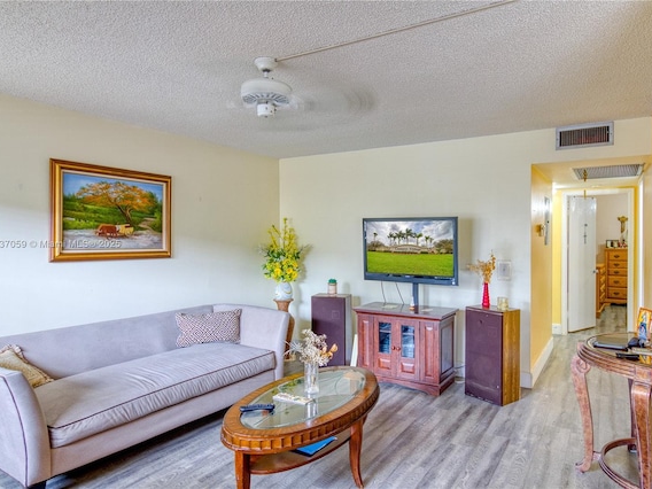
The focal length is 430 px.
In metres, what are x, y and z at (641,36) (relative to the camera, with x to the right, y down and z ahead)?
(1.52, -1.01, 2.02)

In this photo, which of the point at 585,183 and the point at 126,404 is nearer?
the point at 126,404

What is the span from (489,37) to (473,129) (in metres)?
1.82

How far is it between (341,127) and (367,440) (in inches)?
101

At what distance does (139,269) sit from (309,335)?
1.95 m

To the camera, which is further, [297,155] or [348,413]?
[297,155]

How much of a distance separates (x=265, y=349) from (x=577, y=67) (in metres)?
3.04

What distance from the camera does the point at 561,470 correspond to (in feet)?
8.27

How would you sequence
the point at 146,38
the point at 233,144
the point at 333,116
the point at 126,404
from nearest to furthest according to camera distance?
the point at 146,38 → the point at 126,404 → the point at 333,116 → the point at 233,144

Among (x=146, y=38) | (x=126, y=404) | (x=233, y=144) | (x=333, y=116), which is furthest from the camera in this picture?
(x=233, y=144)

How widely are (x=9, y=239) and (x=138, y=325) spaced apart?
1.09 meters

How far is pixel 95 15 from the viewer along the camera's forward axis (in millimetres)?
1945

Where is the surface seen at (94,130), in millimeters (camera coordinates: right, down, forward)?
(-1868, -924, 3535)

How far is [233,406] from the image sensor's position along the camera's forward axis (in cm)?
242

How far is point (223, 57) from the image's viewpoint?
236 centimetres

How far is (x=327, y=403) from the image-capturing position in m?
2.42

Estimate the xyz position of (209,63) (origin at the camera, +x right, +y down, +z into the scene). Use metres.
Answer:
(-0.66, -1.02, 2.45)

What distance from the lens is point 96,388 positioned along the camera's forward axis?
2.74 meters

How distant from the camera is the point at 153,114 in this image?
3.47 m

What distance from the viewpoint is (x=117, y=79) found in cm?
273

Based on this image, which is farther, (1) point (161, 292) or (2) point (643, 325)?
(1) point (161, 292)

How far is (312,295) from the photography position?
4954 millimetres

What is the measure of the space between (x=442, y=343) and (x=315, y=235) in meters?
2.04
